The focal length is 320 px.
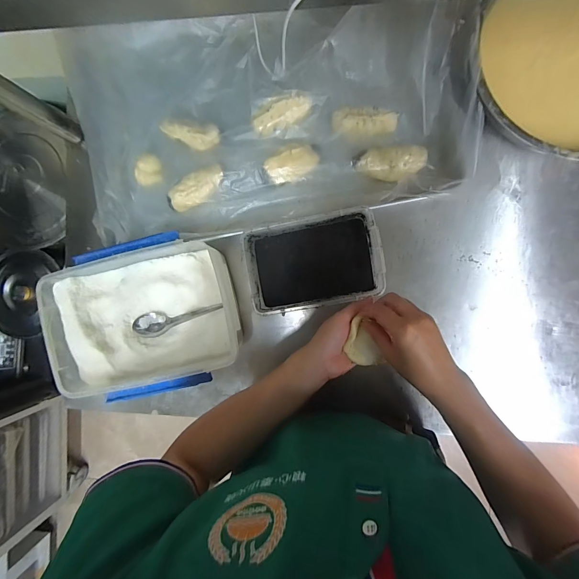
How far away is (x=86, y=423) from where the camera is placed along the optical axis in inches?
59.07

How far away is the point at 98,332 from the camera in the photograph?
55.7 centimetres

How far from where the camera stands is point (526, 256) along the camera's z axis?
0.522 metres

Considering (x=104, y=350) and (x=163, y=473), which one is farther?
(x=104, y=350)

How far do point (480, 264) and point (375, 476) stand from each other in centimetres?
40.7

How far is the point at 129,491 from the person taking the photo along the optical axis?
292 mm

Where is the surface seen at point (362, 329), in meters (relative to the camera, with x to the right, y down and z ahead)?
(0.098, 0.054, 0.427)

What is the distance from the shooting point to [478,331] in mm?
531

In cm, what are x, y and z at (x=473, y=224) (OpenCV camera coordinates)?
(30.2, -10.7, 52.9)

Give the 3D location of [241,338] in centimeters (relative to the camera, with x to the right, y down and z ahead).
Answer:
(-8.5, 8.7, 57.6)

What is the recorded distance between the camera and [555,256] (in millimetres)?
521

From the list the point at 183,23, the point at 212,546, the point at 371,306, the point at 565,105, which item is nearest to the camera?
the point at 212,546

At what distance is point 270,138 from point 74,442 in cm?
162.1

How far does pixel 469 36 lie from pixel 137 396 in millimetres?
722

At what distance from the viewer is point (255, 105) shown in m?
0.535

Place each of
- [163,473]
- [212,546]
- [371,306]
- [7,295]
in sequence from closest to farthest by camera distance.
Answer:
1. [212,546]
2. [163,473]
3. [371,306]
4. [7,295]

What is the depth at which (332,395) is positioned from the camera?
0.475 m

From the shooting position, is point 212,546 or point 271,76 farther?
point 271,76

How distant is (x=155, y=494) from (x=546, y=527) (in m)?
0.376

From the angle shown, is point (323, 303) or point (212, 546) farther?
point (323, 303)

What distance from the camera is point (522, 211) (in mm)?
522

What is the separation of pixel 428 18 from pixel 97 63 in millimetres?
527

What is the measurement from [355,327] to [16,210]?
4.178 ft
